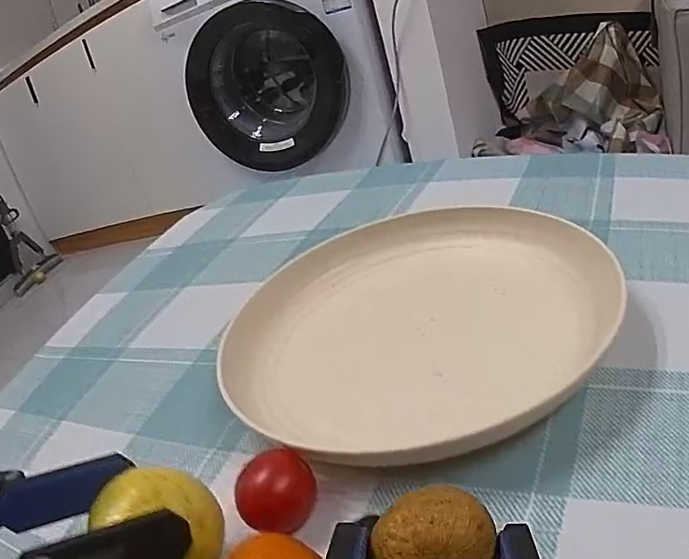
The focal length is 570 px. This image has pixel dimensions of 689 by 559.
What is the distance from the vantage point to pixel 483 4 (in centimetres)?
215.1

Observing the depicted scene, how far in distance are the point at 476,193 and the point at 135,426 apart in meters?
0.298

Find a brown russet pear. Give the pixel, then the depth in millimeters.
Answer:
(433, 548), 99 millimeters

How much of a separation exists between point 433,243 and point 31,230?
282.1cm

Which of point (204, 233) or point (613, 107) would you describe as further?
point (613, 107)

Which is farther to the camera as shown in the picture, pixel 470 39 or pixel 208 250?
pixel 470 39

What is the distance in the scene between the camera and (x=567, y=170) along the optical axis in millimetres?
439

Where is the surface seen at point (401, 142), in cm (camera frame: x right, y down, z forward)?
(15.9, -41.2, 166.7)

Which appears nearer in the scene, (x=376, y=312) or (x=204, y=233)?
(x=376, y=312)

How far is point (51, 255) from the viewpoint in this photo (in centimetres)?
266.4

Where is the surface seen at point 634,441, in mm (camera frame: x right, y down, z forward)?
(110, 59, 190)

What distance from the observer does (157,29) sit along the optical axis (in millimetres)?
1552

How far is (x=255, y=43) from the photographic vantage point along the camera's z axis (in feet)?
5.076

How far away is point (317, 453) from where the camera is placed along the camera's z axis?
0.203m

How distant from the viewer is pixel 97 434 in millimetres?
302

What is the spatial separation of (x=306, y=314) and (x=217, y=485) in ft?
0.389

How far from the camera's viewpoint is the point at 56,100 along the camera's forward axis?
2035 millimetres

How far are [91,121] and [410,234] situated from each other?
204.7 cm
